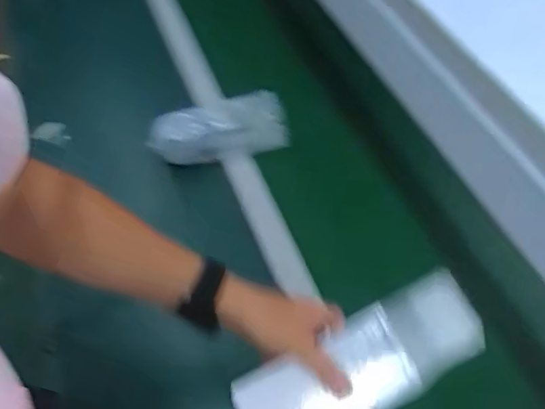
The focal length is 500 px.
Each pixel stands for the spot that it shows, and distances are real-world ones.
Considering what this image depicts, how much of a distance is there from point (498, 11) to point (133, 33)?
0.935 metres

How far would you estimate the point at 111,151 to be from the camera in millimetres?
1274

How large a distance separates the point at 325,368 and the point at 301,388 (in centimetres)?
2.8

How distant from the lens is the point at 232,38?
4.593 ft

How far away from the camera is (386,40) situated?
28.1 cm

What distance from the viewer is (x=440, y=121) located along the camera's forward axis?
0.868 ft

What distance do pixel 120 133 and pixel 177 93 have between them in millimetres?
280

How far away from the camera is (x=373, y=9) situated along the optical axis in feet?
0.926

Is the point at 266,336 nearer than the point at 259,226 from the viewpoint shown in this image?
Yes

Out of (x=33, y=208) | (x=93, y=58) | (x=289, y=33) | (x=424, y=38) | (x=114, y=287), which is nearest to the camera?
(x=424, y=38)

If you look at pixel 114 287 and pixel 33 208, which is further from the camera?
pixel 114 287

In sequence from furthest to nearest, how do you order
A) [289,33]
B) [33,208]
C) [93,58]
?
[93,58]
[289,33]
[33,208]

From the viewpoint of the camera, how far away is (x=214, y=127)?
77.1cm

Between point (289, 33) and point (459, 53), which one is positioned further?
point (289, 33)

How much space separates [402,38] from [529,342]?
1.801 feet

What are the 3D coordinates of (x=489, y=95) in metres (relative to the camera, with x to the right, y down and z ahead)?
(0.094, -0.047, 0.215)

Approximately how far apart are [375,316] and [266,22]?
2.959 ft

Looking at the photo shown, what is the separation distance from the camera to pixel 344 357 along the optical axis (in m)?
0.457

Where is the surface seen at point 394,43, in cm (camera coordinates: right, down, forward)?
(6.7, -8.9, 27.5)

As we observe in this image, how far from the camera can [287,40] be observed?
1.101m

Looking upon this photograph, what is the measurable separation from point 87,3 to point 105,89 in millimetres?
200

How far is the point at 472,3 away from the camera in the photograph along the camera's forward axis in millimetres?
356

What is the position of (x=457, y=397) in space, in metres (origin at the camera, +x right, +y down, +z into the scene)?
(0.262, 0.274, 0.706)
